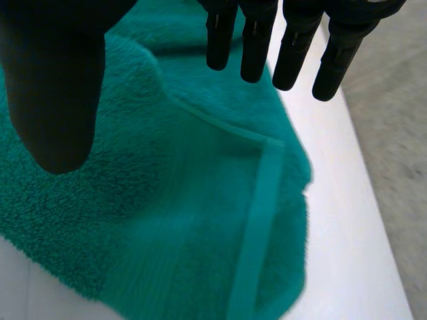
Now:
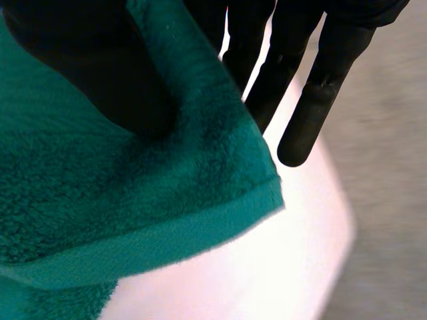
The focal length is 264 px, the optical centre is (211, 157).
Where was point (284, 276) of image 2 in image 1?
out of view
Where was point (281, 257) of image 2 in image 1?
out of view
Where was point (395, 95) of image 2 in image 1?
out of view
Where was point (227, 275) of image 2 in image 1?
out of view
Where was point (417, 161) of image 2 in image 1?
out of view
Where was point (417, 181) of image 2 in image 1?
out of view
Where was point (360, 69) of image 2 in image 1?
out of view
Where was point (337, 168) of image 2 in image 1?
out of view
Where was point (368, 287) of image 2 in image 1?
out of view
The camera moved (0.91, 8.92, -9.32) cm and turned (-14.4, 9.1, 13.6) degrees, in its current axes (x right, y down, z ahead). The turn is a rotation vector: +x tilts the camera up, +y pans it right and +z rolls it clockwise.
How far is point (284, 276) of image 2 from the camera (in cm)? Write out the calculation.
Same point in image 1: out of view, so can't triangulate
Depth by eye ≈ 42.4 cm
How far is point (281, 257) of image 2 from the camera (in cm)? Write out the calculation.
Same point in image 1: out of view, so can't triangulate
Depth by eye ≈ 42.5 cm
